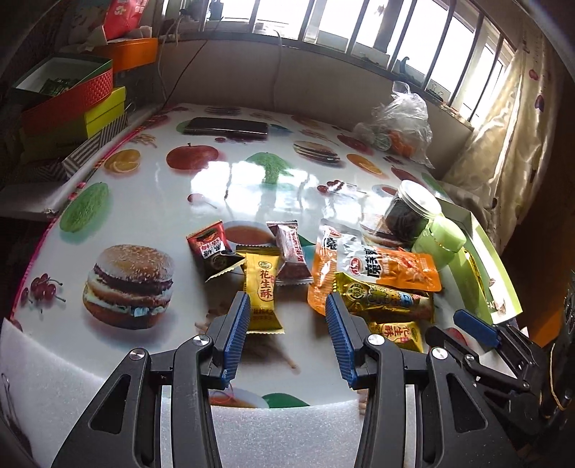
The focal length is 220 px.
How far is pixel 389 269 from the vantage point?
0.208m

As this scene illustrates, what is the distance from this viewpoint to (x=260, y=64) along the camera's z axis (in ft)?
1.471

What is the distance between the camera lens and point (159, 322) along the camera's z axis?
0.479 ft

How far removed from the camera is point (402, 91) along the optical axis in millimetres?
405

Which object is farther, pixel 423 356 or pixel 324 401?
pixel 324 401

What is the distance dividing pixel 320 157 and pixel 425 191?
197mm

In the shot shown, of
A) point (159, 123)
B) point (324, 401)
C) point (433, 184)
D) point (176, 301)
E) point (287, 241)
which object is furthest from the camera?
point (433, 184)

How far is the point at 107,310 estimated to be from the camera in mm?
135

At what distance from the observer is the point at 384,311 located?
17.6 cm

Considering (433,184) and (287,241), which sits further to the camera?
(433,184)

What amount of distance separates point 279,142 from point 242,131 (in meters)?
0.074

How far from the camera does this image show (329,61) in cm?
45.1

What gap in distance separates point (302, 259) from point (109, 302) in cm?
17.8

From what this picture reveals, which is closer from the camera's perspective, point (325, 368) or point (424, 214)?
point (325, 368)

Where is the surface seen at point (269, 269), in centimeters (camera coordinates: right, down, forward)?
(-1.4, 2.3, 18.1)

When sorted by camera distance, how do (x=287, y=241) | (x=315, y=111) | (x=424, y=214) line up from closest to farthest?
(x=287, y=241) → (x=424, y=214) → (x=315, y=111)

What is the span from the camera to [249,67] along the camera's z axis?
1.479 feet

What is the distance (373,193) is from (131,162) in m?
0.393

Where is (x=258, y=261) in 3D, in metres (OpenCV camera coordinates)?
(-0.023, 0.017, 0.188)

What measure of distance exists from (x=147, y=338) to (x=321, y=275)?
0.528 ft

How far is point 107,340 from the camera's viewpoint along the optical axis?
12.0 centimetres

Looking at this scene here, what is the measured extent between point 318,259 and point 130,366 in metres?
0.184

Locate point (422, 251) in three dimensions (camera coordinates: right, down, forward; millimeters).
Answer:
(173, 11, 242)
